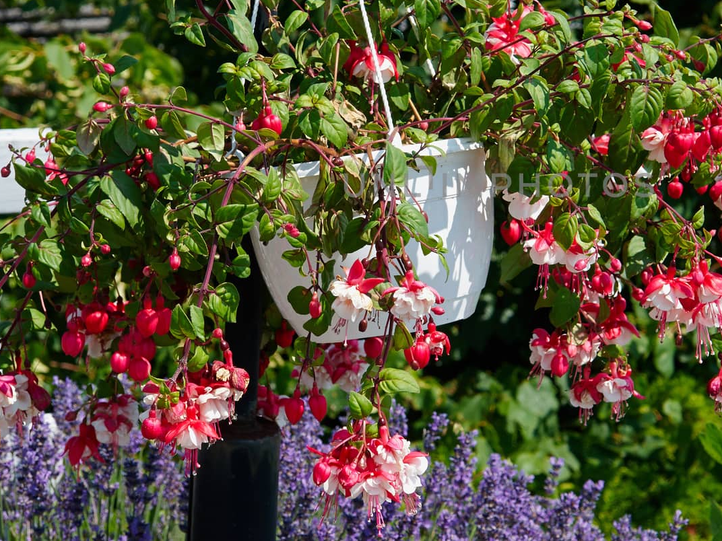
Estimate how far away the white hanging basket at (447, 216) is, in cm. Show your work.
Edge pixels: (251, 237), (494, 237)
Physical span ≈ 19.1 cm
Span in the image = 494 - 251 = 243 px
Focal length ≈ 3260 px
Distance from the camera = focal length × physical span / span in the image = 3260 × 19.1 / 243 = 256.2 cm
